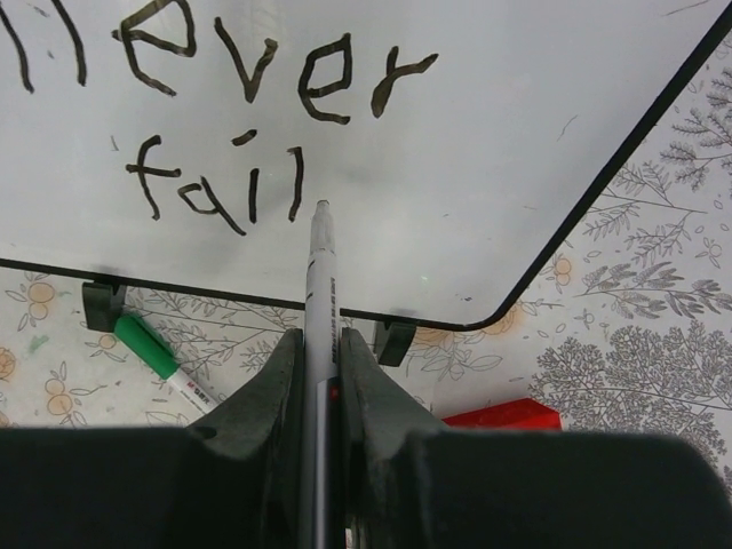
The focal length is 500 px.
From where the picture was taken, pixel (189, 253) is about 0.224 meters away.
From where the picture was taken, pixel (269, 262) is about 0.232 meters away.
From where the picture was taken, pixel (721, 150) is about 0.334 meters away.
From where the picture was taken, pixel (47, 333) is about 0.249 meters away.
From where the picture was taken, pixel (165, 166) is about 0.188 meters away.
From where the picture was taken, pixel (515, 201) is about 0.210 meters away.
